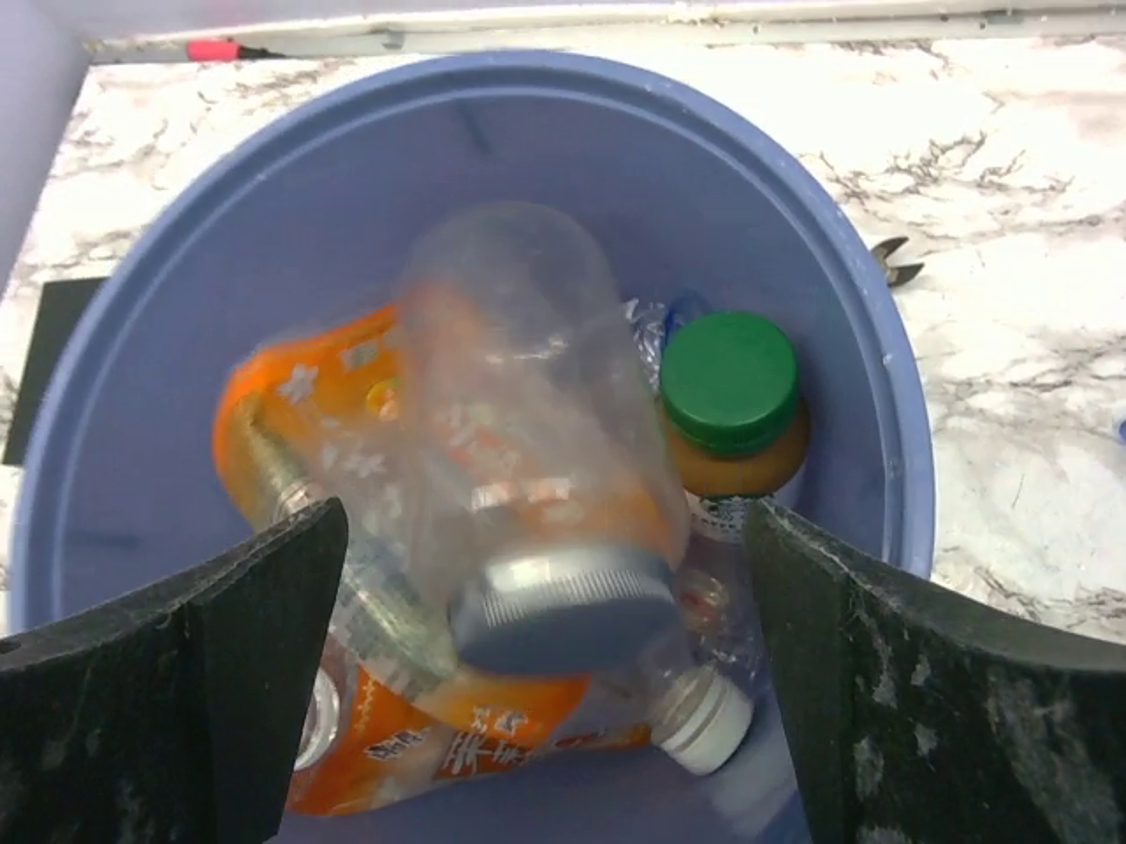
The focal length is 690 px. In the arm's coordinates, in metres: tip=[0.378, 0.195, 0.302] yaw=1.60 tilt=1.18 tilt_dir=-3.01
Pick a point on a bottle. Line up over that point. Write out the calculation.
Bottle: at (549, 517)
Going straight down, the gripper lands at: (555, 525)
Gap right in the picture ≈ -0.001 m
Gap up in the picture ≈ 0.002 m
Picture right, in the arm's axes = (cos(yaw), sin(yaw)) = (cos(1.60), sin(1.60)) = (-0.029, 1.000)
Picture up, in the arm's axes = (-sin(yaw), cos(yaw)) = (-1.000, -0.029)
Move = gap right * picture right + gap up * picture up = -0.001 * (-0.029, 1.000) + 0.002 * (-1.000, -0.029) = (-0.002, -0.001) m
Target = tip + move = (0.378, 0.195) + (-0.002, -0.001) = (0.376, 0.194) m
Length of the move = sqrt((-0.002)^2 + (-0.001)^2) = 0.002 m
Lined up to begin with (within 0.02 m)? 0.002 < 0.02, so yes
